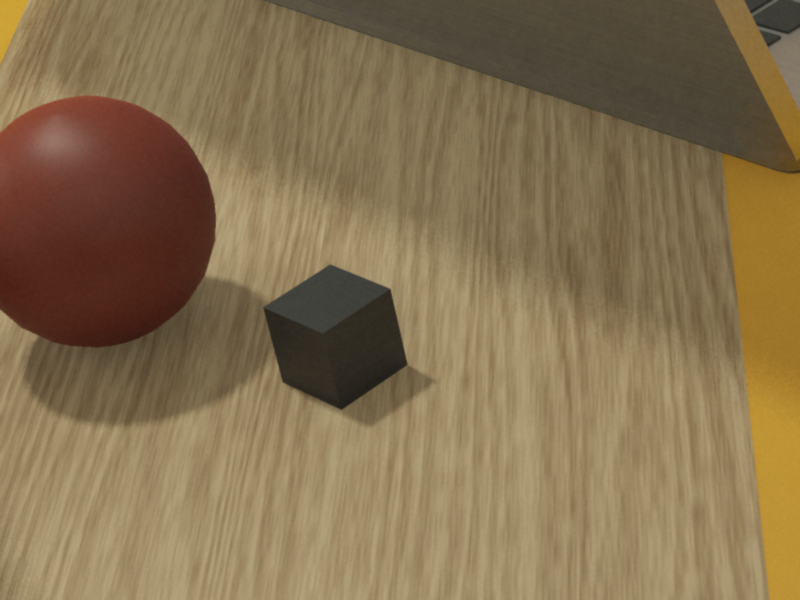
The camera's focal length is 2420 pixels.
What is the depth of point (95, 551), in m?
0.574
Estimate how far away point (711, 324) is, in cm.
60.6
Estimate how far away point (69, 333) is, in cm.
62.8
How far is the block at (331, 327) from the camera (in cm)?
62.9
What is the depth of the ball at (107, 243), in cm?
63.4
